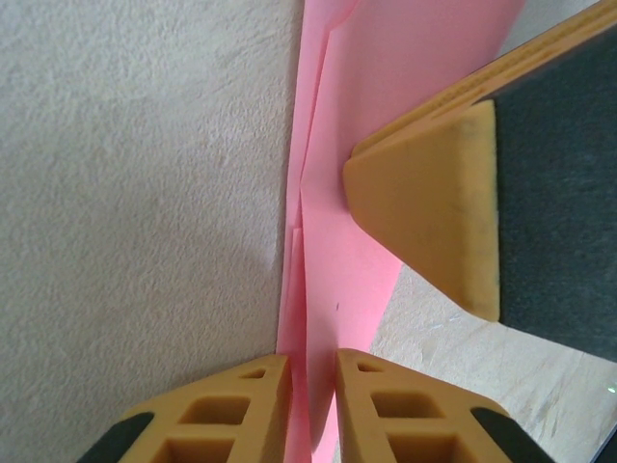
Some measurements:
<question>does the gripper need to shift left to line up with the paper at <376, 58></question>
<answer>no</answer>
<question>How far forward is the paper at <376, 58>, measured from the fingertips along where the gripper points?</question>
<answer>3 centimetres</answer>
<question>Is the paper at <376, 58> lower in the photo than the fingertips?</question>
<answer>no</answer>
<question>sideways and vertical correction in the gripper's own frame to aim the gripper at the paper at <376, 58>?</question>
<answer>right: 2 centimetres; up: 7 centimetres</answer>
